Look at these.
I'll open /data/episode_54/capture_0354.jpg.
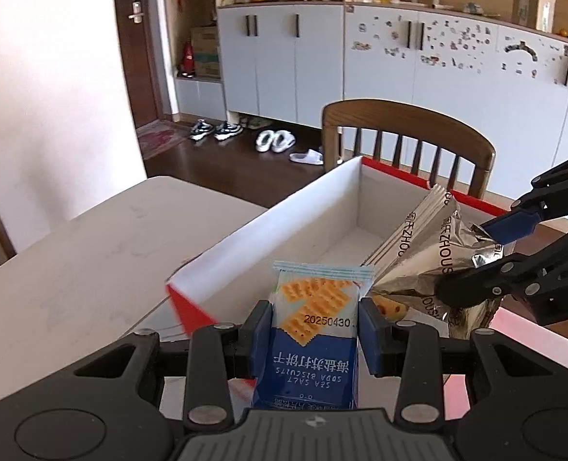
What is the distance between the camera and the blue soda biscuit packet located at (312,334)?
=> About 13.8 centimeters.
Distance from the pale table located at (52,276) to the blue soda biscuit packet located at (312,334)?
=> About 45.2 centimeters.
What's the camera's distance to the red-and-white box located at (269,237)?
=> About 34.4 centimeters.
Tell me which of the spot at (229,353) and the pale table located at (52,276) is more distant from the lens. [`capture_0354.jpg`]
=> The pale table located at (52,276).
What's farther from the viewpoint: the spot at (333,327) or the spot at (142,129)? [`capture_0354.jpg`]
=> The spot at (142,129).
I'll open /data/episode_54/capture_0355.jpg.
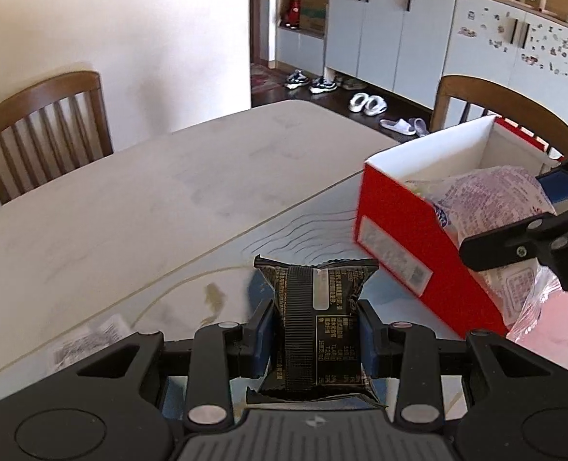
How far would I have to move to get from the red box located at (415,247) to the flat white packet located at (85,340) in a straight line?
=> About 34.3 centimeters.
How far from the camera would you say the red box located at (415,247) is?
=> About 33.3 centimeters.
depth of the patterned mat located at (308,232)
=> About 43.2 centimeters.
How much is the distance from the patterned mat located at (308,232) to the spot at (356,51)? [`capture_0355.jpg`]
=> About 226.9 centimeters.
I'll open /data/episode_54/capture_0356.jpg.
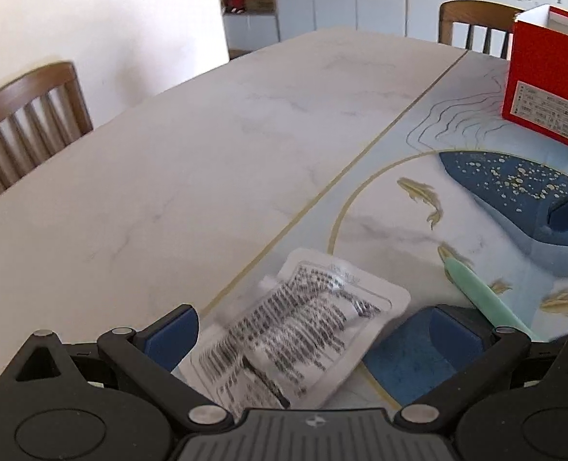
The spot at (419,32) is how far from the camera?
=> About 178.2 centimeters.
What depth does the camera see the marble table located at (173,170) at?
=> About 29.3 centimeters.
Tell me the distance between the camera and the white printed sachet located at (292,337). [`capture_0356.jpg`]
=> About 15.8 centimeters.
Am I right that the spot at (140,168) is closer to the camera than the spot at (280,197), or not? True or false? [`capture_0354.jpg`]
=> True.
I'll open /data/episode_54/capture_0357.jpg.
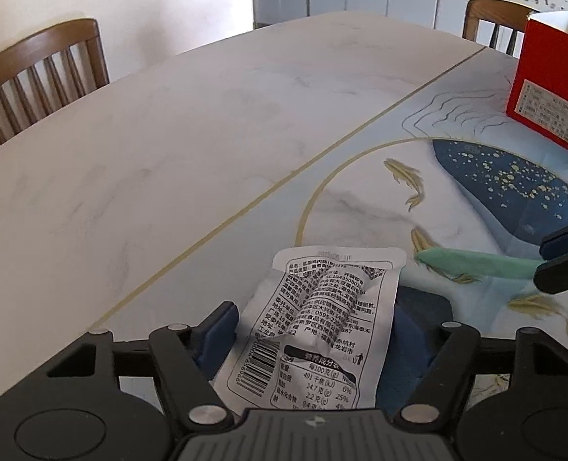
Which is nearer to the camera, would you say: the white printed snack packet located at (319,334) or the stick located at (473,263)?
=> The white printed snack packet.
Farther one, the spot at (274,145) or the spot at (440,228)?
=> The spot at (274,145).
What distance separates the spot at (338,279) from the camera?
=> About 16.2 centimeters.
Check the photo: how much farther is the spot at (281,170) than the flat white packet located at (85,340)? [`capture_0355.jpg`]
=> About 21.3 centimeters.
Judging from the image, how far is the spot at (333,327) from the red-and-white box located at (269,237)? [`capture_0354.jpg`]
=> About 20.9 centimeters.
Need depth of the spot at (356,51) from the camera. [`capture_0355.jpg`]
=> About 226.8 centimeters.
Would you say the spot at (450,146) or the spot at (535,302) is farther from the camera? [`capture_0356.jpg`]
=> The spot at (450,146).
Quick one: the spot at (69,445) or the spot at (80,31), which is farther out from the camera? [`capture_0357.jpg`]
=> The spot at (80,31).
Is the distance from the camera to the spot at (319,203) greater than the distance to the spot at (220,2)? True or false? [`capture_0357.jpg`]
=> False.
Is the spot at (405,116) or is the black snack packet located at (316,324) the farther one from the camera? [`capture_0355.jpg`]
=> The spot at (405,116).
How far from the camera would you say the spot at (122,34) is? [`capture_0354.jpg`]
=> About 239.9 centimeters.
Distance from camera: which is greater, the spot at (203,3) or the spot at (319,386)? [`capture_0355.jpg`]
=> The spot at (203,3).
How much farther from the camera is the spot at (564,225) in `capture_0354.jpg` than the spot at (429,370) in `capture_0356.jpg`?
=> 135.2 centimeters.
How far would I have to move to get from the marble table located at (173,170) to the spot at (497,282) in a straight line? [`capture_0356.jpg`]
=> About 25.5 centimeters.
